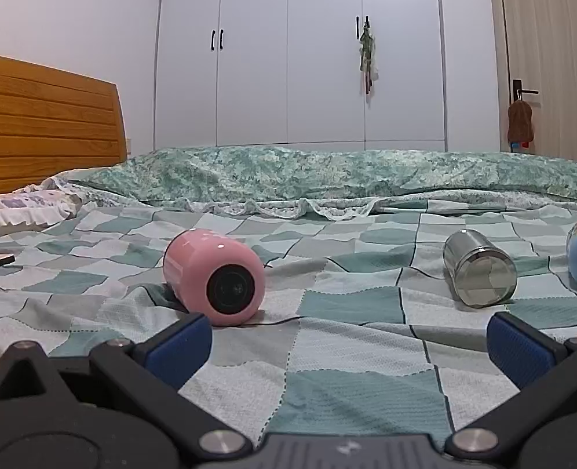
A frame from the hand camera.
Query: What distance separates the surface at (389, 58) from the camera (cm)? Tell me briefly.
Result: 212 cm.
Query: The surface at (84, 46) is how far from the surface at (331, 192) (cm)? Tell me briefly.
Result: Around 156 cm, point to point.
Query: Answer this for the image: the surface at (84, 46) closer to the camera than the surface at (139, 142)? Answer yes or no.
Result: yes
Query: Which is more close to camera, the surface at (331, 192) or the surface at (197, 36)? Tell me briefly.
Result: the surface at (331, 192)
Query: What's the z-distance of the surface at (558, 100) from the camera (cm)? Tell me briefly.
Result: About 193 cm.
Query: Tell me the distance from the viewpoint to the surface at (266, 397). In cm, please. Tell me briefly.
Result: Looks like 24 cm.
